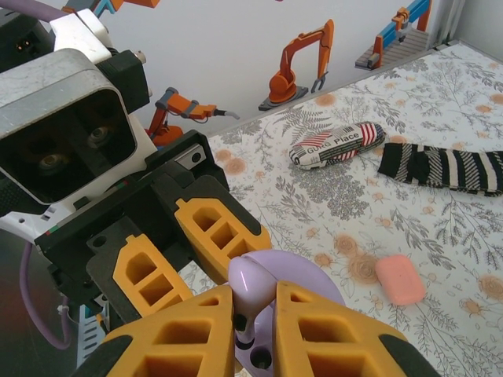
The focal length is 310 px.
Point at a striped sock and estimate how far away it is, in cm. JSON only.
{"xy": [444, 169], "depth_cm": 45.8}
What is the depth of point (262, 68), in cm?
64.9
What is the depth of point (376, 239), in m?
0.43
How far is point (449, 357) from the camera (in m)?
0.33
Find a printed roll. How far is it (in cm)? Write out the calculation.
Position in the image: (338, 144)
Edge pixels: (290, 158), (383, 131)
Apparent span = sqrt((383 - 290)**2 + (158 - 131)**2) = 97 px
Actual span ~ 16.2 cm
Distance = focal length * actual span / apparent span = 310 * 16.2 / 97 = 51.8 cm
